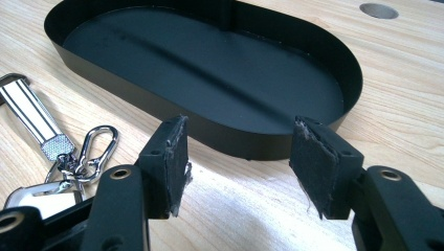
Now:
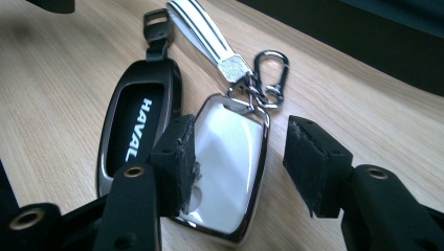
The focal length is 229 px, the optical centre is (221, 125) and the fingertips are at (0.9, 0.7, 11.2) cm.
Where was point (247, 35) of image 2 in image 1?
[90, 113]
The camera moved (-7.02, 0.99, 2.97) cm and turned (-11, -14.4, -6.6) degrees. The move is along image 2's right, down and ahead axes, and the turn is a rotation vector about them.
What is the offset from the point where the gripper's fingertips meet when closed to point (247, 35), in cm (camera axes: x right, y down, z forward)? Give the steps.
In image 1: (90, 113)
Lens distortion: small
Corrected for the turn = (90, 113) rotated by (11, 14.4, 6.6) degrees = (160, 60)
Disparity in x = 160 - 247 = -87 px
Pixels from centre = 160 - 221 = -61 px
Depth = (focal length × move right - pixels from centre × move ahead) / disparity = (229 × (-7.02) - (-61) × 2.97) / (-87) = (-1607.58 - (-181.17)) / (-87) = -1426.41 / (-87) = 16.4 cm
Right of the camera = (x - centre x) × depth / focal length = (247 - 221) × 16.4 / 229 = 1.9 cm
Down from the camera = (y - centre y) × depth / focal length = (35 - 125) × 16.4 / 229 = -6.4 cm
From the fingertips = (right, down, depth) - fingertips = (1.9, -6.4, 16.4) - (0.9, 0.7, 11.2) = (1.0, -7.1, 5.2) cm
If I closed now, would that point be between the fingertips? no
